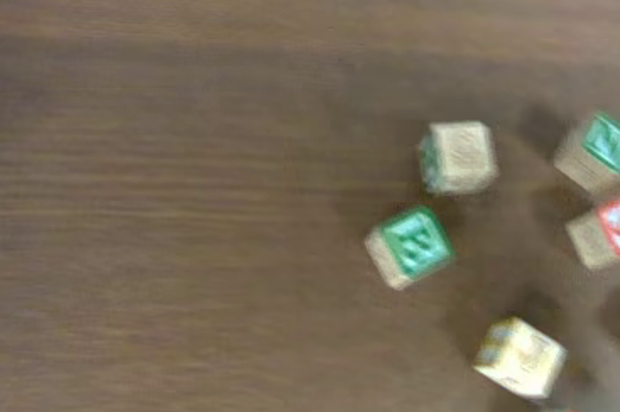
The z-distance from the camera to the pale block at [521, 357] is twenty-nine centimetres.
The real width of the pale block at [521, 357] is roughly four centimetres.
